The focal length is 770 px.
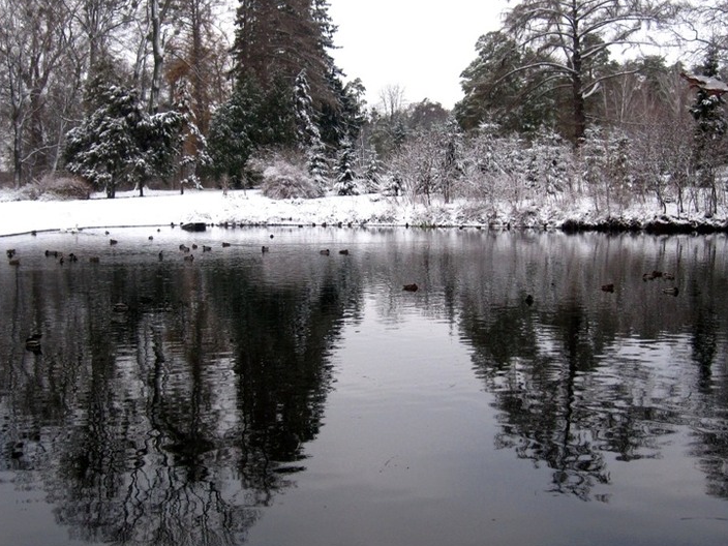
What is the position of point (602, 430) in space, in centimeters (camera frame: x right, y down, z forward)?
(197, 130, 639)

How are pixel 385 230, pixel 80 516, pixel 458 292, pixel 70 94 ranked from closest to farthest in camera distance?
pixel 80 516 < pixel 458 292 < pixel 385 230 < pixel 70 94

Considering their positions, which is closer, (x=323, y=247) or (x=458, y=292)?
(x=458, y=292)

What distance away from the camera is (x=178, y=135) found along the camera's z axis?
39737 millimetres

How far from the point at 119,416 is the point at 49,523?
1.99 m

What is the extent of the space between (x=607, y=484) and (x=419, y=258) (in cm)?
1486

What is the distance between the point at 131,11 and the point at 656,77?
1398 inches

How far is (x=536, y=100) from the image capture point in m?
49.6

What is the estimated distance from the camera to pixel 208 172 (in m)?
45.6

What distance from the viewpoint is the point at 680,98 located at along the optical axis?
45328 millimetres

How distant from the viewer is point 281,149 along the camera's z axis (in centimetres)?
4227

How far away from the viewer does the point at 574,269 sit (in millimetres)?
17425

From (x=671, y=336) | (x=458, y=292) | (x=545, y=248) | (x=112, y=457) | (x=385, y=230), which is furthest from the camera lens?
(x=385, y=230)

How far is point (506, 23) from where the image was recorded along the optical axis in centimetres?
3535

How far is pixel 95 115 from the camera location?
126ft

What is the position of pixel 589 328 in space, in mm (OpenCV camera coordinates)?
(3122, 760, 10603)

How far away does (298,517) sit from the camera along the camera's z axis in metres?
4.88

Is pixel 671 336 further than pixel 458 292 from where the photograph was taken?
No

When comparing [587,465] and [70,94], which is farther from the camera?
[70,94]

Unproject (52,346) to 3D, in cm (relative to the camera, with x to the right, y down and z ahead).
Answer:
(-384, 91, 948)

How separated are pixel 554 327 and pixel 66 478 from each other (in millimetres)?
7063

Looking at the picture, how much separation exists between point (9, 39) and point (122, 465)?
43539 mm

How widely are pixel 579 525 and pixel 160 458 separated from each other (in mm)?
3030
